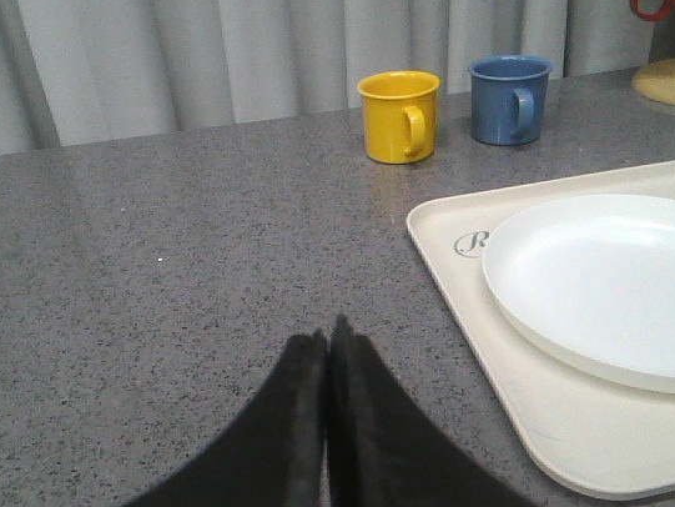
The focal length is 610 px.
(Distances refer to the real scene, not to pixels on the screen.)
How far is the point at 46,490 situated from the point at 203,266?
0.195 m

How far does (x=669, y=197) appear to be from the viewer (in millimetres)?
489

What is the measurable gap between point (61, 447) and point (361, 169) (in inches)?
14.33

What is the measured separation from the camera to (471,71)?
598 millimetres

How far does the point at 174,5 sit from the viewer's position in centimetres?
66.5

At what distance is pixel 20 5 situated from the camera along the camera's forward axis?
623 mm

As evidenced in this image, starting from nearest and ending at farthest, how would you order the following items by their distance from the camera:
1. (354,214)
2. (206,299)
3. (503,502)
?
(503,502), (206,299), (354,214)

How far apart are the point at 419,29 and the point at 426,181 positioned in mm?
268

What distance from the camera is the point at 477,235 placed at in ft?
1.515

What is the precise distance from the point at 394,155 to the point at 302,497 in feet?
1.766

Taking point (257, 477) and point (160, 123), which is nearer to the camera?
point (257, 477)

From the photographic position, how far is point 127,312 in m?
0.416

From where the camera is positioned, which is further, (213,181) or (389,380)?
(213,181)

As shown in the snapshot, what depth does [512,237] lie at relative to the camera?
0.438 metres

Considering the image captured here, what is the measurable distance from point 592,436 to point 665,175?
1.002 ft

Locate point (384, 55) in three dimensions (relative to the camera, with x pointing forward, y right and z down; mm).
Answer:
(729, 57, -237)

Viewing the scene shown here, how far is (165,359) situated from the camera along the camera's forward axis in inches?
14.64

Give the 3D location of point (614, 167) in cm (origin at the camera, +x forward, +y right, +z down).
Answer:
(54.9, 24.6, -7.6)

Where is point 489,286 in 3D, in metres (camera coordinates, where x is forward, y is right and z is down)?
(0.378, 0.093, 0.020)

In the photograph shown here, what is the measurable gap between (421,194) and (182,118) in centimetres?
34.2

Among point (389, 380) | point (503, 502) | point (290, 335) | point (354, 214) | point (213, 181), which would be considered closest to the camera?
point (503, 502)

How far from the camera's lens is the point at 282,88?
721mm

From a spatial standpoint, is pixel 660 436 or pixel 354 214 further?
pixel 354 214
